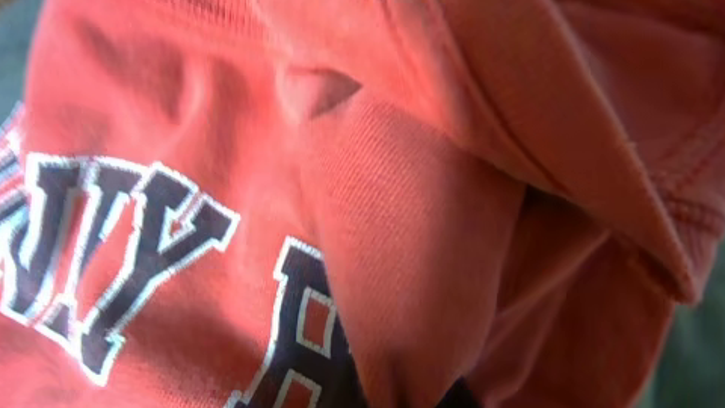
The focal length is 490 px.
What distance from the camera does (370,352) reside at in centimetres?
8.1

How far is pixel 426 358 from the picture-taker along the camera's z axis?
0.08 metres

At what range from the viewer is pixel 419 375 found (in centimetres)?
7.8

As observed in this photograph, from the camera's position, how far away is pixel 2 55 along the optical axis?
10.26 inches
